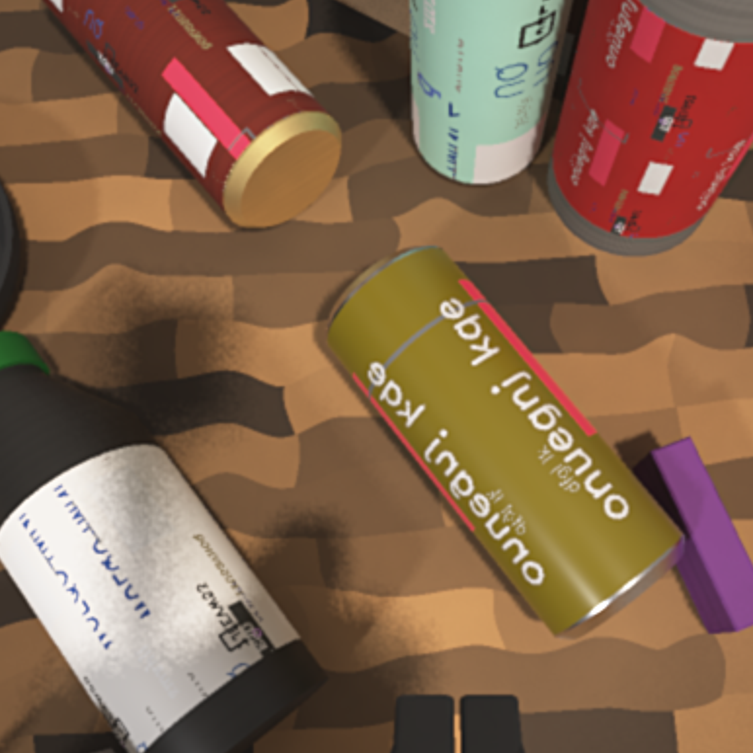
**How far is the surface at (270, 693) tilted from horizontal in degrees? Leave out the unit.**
35

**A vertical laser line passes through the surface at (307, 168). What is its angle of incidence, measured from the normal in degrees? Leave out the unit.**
90

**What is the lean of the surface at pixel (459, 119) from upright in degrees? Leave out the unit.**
0

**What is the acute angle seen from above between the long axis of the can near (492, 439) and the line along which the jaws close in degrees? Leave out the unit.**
53

